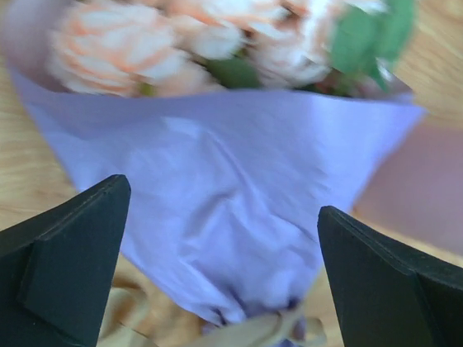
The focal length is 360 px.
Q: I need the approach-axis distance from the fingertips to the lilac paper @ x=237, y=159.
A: 6.1 cm
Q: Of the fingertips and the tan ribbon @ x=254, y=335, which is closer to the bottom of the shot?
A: the tan ribbon @ x=254, y=335
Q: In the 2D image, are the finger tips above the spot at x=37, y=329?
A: yes
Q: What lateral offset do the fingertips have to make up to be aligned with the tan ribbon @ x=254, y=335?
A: right 2.8 cm
